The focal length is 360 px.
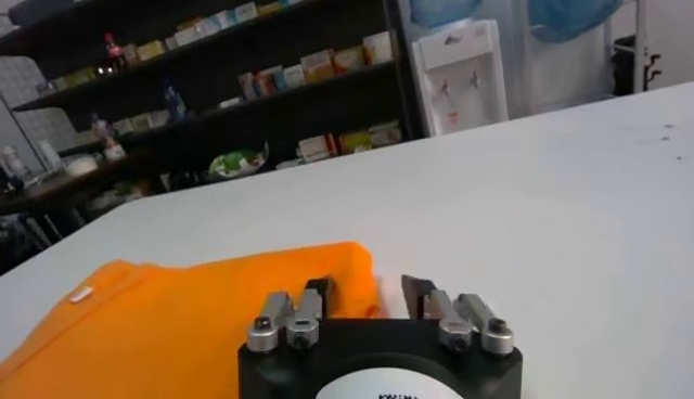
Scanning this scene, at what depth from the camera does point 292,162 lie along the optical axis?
1.801 meters

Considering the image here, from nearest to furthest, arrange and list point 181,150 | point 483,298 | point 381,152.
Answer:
point 483,298 → point 381,152 → point 181,150

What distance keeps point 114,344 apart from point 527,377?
0.275 metres

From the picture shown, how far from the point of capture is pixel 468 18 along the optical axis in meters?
1.303

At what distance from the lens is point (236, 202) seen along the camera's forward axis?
518 millimetres

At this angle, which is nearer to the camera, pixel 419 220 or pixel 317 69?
pixel 419 220

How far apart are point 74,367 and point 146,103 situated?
217.2 centimetres

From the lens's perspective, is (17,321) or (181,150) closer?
(17,321)

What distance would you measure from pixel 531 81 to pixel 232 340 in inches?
68.21

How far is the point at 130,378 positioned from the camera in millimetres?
230

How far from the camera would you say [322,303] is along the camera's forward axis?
195 millimetres

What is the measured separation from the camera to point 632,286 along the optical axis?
193 mm

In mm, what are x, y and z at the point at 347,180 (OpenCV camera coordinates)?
(-5, -30, 464)

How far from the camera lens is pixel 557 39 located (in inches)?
48.88

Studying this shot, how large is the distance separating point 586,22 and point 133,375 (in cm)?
142.9

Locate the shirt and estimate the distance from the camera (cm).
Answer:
(183, 313), 27.1 cm

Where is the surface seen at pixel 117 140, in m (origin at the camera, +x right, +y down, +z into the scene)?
(-1.274, -0.345, 1.945)

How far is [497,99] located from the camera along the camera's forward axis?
51.83 inches
